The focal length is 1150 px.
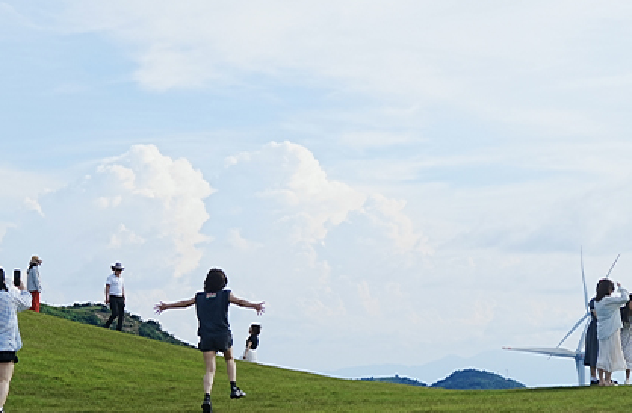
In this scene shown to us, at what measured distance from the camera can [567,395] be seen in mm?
26809

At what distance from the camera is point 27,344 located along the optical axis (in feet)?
131

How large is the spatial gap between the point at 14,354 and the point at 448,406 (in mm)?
9499

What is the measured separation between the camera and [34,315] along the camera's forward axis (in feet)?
154

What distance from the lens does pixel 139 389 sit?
3191 centimetres

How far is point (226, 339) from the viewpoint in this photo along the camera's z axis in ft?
82.9

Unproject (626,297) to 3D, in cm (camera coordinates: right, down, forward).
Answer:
(797, 232, 2982)

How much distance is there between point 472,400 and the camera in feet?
92.9

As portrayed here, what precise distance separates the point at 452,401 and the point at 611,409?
5.80 meters

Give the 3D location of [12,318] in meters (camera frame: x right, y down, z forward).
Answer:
(-5.69, 2.10, 21.65)

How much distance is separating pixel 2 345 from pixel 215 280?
5.27 meters

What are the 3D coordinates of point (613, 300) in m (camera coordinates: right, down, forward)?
(7.61, 2.40, 29.77)

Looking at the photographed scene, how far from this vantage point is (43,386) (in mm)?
30958

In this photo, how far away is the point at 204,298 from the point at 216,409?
11.0 ft

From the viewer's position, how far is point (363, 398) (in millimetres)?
31603

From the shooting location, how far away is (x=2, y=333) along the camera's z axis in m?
21.6

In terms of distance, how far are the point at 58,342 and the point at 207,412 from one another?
60.6 ft
